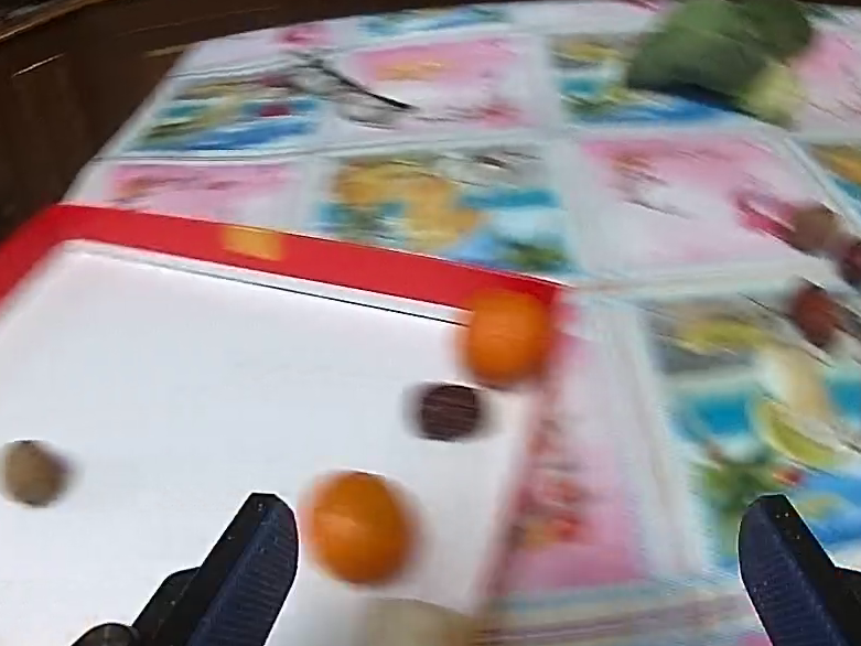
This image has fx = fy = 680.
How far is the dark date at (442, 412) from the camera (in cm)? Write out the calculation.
Actual size ≈ 2.6 cm
Edges: (406, 412), (488, 412)
Apparent size = 488 - 406 = 82 px
Depth = focal length · actual size / apparent size = 680 · 2.6 / 82 = 21.6 cm
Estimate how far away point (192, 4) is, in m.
1.041
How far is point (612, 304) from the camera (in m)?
0.271
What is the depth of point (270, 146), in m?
0.384
